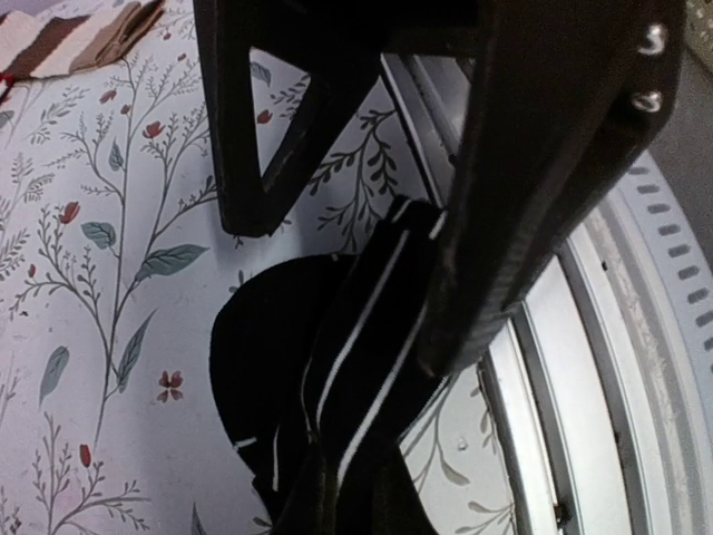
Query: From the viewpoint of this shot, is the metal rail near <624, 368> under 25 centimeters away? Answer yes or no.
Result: yes
